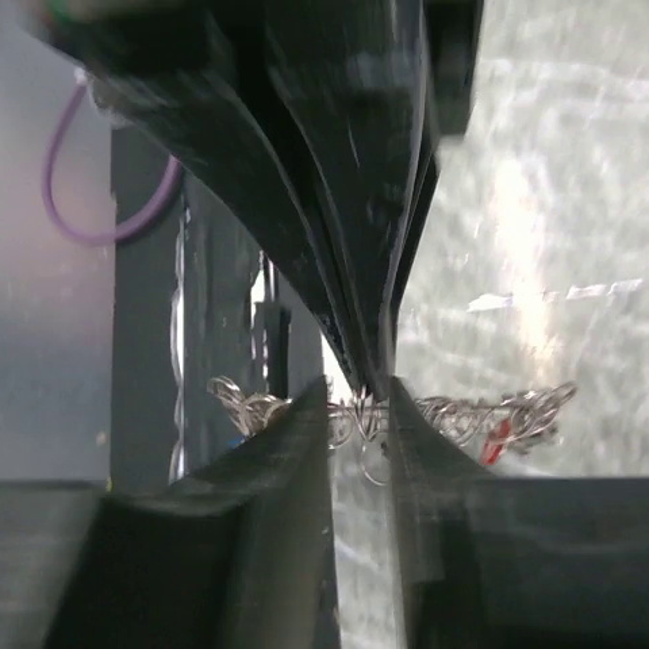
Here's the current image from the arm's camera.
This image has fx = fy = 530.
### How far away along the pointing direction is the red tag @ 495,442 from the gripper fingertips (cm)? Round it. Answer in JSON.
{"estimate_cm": 7}

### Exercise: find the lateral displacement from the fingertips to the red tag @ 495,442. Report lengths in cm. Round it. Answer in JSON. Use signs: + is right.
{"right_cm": 8}

